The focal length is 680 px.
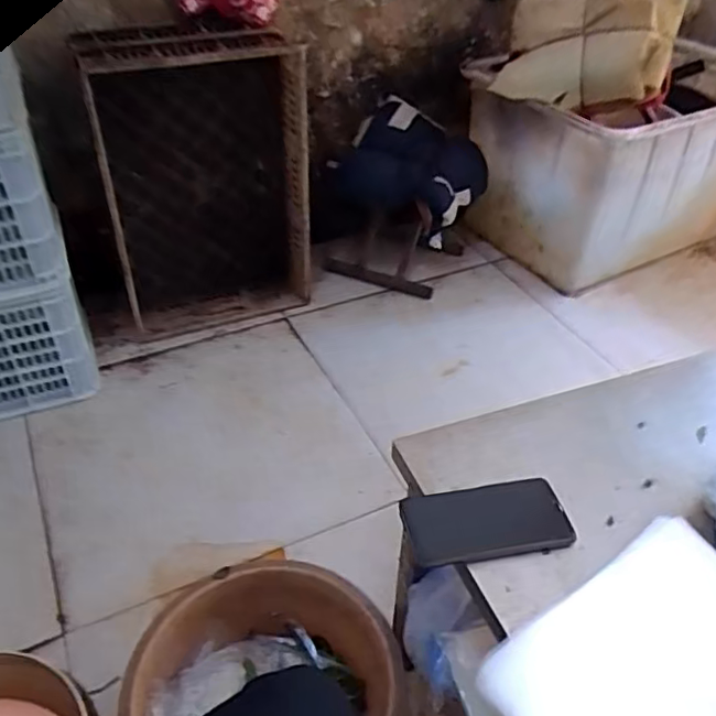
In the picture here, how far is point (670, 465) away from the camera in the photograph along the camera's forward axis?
0.703 metres

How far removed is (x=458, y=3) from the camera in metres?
1.530

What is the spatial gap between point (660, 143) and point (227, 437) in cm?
107.8

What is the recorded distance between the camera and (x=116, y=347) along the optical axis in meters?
1.419

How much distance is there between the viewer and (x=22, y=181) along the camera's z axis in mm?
1020

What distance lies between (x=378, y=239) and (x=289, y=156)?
38.5cm

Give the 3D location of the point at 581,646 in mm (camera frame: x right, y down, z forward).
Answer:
(178, 229, 538)

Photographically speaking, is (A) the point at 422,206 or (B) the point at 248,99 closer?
(B) the point at 248,99

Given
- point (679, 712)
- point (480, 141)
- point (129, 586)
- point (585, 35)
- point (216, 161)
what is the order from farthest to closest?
point (480, 141), point (585, 35), point (216, 161), point (129, 586), point (679, 712)

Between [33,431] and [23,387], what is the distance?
0.280 feet

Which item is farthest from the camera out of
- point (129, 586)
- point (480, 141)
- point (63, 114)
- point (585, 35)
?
point (480, 141)

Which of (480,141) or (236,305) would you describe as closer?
(236,305)

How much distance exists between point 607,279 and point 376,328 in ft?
2.097

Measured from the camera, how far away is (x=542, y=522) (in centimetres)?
63.4

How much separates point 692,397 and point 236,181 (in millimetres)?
957

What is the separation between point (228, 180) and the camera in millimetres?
1368

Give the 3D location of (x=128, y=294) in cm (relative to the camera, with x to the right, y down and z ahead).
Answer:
(-47.6, -13.1, 139.9)

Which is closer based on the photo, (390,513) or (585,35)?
(390,513)

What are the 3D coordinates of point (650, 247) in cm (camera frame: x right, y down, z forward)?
(75.9, -28.7, 175.3)

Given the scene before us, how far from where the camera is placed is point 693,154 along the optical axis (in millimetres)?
1498

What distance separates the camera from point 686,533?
0.608 metres

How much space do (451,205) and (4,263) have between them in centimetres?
86.3

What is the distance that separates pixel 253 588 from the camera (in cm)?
92.4
